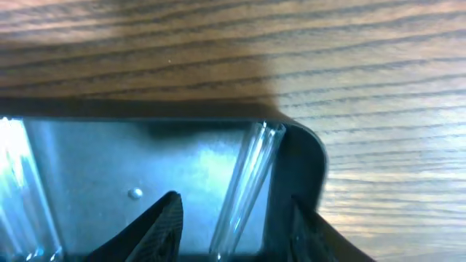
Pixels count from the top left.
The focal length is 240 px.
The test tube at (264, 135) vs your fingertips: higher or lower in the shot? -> Higher.
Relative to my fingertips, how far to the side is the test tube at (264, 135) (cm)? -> Right: 1.7 centimeters.
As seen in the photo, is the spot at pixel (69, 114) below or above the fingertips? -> Above.
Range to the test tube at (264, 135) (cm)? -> Around 12.9 centimeters.
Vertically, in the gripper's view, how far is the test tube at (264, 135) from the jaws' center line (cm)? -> Up: 1.2 centimeters.
